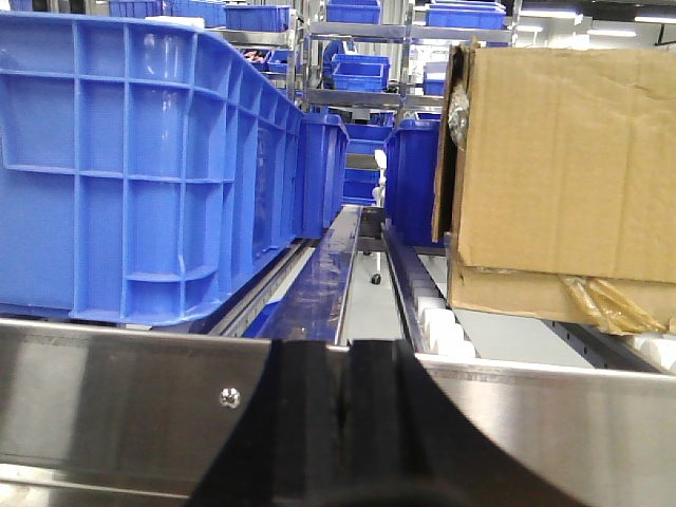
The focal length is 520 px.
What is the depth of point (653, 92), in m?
0.353
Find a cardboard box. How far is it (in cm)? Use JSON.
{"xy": [565, 170], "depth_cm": 36.8}
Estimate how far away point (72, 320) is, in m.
0.306
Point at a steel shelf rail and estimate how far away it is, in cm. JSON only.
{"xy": [128, 396], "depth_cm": 23.2}
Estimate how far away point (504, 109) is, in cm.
37.1
